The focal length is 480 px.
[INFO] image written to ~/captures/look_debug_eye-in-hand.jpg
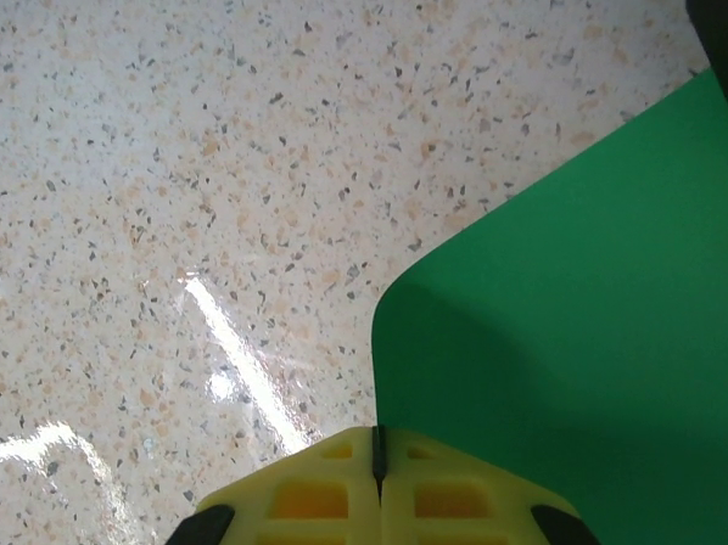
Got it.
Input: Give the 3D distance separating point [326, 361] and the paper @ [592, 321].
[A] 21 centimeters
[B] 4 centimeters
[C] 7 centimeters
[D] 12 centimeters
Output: C
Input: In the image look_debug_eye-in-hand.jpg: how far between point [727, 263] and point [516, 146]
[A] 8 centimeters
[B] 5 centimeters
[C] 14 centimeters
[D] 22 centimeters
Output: B
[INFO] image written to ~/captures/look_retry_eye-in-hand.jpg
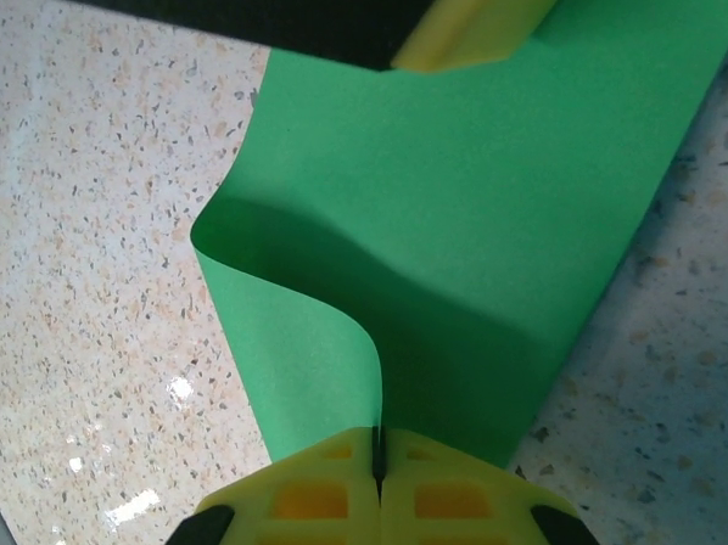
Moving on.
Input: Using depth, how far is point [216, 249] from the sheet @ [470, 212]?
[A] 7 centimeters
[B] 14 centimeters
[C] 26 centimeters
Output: A
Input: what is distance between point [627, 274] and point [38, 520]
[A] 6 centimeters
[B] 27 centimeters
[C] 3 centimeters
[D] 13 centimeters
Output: B
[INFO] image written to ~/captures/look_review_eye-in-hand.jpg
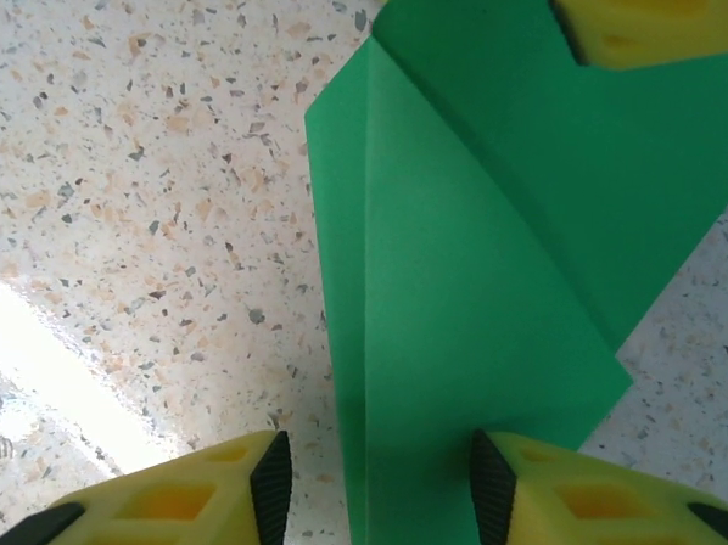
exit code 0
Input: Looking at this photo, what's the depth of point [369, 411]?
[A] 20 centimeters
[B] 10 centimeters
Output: B
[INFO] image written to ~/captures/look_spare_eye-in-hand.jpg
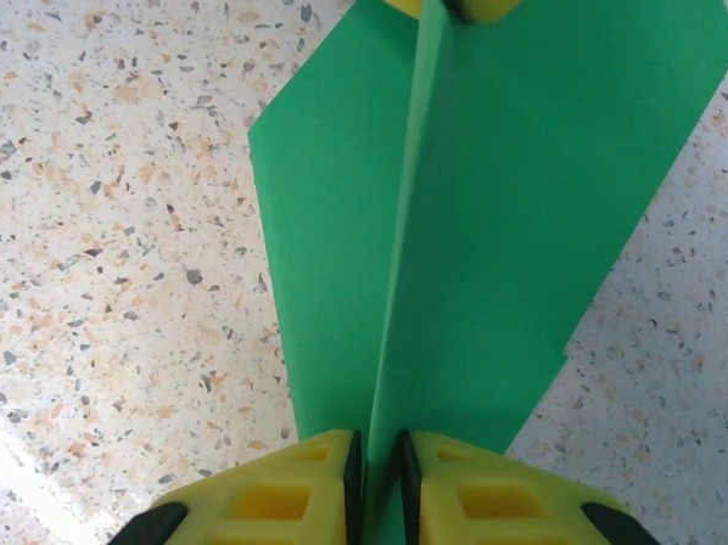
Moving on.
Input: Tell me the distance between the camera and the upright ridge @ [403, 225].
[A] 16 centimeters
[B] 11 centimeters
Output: B
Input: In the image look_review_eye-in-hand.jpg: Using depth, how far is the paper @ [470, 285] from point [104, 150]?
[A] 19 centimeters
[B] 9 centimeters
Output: B
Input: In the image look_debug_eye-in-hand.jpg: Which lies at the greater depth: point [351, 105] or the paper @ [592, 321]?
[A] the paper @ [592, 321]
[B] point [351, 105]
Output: B
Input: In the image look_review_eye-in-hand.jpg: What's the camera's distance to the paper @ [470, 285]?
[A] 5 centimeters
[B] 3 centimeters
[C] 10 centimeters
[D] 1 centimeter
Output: C
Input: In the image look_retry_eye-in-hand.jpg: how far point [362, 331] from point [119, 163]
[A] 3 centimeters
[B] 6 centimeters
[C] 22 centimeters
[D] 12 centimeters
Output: D
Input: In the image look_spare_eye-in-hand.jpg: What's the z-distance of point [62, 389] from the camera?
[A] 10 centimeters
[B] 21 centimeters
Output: A
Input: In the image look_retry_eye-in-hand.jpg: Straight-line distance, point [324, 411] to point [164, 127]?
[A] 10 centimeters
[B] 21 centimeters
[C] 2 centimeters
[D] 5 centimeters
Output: A
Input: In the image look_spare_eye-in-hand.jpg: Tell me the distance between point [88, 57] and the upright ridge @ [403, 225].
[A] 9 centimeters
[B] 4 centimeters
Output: A
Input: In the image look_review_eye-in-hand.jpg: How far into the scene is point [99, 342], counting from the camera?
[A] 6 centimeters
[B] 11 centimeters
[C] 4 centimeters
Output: B
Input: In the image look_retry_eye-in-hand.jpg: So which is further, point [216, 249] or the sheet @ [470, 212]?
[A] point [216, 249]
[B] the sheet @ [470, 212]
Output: A
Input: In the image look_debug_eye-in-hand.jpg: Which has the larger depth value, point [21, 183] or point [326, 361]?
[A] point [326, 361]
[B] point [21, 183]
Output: B
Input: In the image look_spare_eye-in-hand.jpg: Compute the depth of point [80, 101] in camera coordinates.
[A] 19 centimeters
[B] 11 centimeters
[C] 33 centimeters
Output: B
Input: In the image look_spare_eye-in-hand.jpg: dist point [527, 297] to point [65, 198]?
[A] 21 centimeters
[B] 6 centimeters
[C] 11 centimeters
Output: C
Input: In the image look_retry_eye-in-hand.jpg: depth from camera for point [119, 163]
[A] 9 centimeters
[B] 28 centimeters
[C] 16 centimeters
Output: C
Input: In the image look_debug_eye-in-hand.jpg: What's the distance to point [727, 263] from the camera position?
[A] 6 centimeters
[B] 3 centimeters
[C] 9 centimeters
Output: C
